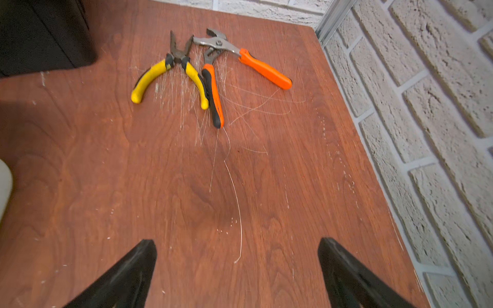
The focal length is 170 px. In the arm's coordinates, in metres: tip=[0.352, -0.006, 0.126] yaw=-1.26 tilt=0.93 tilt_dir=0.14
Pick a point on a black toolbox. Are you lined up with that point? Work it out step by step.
Black toolbox: at (40, 34)
Where the gripper would land if lowered straight down: (216, 245)
Offset right in the picture ~ -0.218 m
Offset up in the picture ~ 0.196 m
Picture right, in the arm's axes = (cos(yaw), sin(yaw)) = (cos(-1.26), sin(-1.26)) = (0.306, -0.952)
Picture up, in the arm's axes = (-sin(yaw), cos(yaw)) = (0.952, 0.306)
Move = offset right * picture right + offset up * picture up = -0.218 * (0.306, -0.952) + 0.196 * (0.952, 0.306) = (0.120, 0.268) m
Target = tip + move = (0.352, -0.006) + (0.120, 0.268) = (0.472, 0.262) m
Length of the move = sqrt(0.120**2 + 0.268**2) = 0.294 m
Lined up (within 0.02 m)? 0.294 >= 0.02, so no
